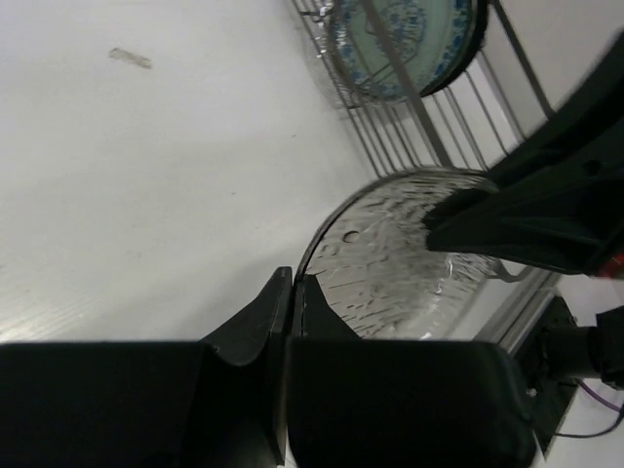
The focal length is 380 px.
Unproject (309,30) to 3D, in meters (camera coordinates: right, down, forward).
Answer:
(-0.003, -0.226, 0.415)

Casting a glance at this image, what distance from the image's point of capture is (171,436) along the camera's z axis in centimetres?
3.4

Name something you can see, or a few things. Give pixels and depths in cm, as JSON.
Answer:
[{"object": "blue-green patterned plate", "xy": [405, 44], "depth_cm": 36.6}]

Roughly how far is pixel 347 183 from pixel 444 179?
215 mm

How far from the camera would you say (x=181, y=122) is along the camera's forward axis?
30.6 cm

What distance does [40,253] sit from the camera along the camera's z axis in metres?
0.231

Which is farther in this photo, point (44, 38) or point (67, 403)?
point (44, 38)

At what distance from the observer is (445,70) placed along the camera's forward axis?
1.205ft

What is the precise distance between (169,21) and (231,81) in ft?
0.225

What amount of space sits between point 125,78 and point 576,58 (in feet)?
2.160

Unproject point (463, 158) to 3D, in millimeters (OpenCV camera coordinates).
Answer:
(207, -108, 520)

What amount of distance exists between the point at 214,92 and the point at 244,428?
321 millimetres

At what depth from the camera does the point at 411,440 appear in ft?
0.096

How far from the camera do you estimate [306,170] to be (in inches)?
14.37

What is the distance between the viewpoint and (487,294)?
477 mm

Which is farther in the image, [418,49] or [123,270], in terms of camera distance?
[418,49]

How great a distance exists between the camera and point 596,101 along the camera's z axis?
0.528 ft

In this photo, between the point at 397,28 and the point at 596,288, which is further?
the point at 596,288
